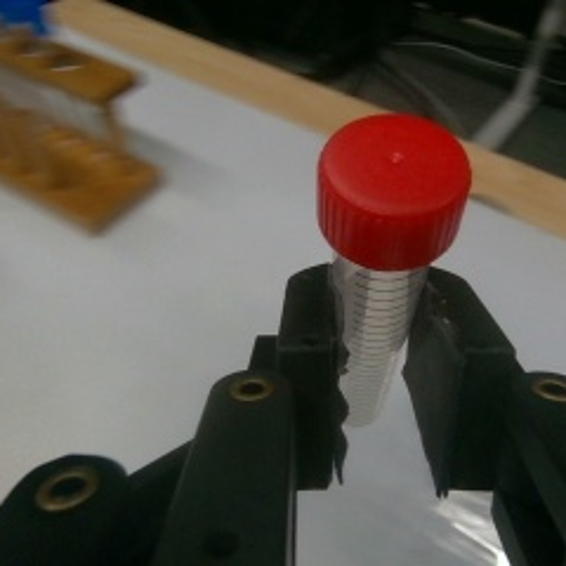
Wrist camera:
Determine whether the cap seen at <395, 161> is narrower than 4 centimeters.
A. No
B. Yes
B. Yes

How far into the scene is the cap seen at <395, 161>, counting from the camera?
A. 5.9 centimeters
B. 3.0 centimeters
A. 5.9 centimeters

